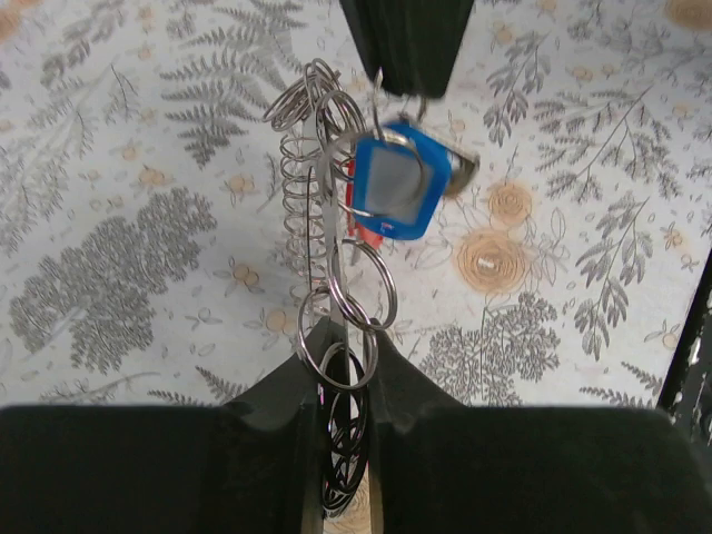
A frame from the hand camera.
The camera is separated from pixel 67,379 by 9 in.
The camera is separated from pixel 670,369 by 9 in.
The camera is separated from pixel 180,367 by 9 in.
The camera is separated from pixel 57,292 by 10 in.
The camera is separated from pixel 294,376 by 4 in.
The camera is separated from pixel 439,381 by 9 in.
